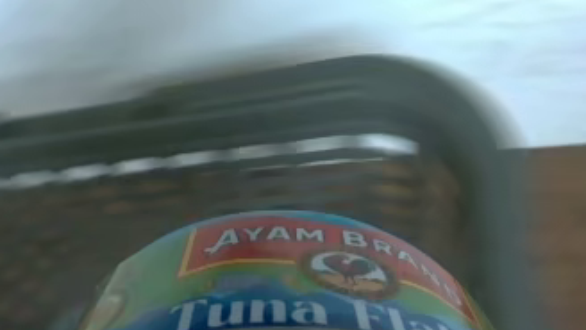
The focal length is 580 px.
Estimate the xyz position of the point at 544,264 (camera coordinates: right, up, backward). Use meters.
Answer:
(0.213, -0.085, -0.487)

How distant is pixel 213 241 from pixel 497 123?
20.4cm

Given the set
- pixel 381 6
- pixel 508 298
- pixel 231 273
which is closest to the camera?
pixel 231 273

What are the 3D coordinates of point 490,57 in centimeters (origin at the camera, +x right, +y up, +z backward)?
(14.6, 7.9, -43.2)

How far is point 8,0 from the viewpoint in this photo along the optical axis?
1.303 ft

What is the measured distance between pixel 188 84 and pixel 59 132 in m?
0.080

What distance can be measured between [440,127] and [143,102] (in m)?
0.151

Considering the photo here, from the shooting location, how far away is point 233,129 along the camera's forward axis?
30.5 cm

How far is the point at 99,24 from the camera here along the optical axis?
0.415 meters

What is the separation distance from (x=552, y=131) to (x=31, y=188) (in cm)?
42.8

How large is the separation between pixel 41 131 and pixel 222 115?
0.351 feet

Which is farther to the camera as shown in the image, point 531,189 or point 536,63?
point 531,189

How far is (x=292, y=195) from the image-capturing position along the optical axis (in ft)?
1.157

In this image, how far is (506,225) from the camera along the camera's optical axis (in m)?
0.230

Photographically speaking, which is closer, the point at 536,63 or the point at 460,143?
the point at 460,143

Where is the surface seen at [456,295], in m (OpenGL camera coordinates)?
(0.023, -0.018, -0.081)

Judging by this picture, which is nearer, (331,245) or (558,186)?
(331,245)

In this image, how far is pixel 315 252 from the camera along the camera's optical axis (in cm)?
7.6

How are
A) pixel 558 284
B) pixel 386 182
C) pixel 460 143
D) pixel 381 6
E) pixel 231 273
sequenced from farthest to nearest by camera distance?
pixel 558 284
pixel 381 6
pixel 386 182
pixel 460 143
pixel 231 273

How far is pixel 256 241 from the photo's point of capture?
7.8 cm

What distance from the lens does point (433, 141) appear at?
0.271m

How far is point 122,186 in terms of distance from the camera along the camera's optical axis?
35.3 centimetres

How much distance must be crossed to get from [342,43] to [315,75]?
14.6 cm
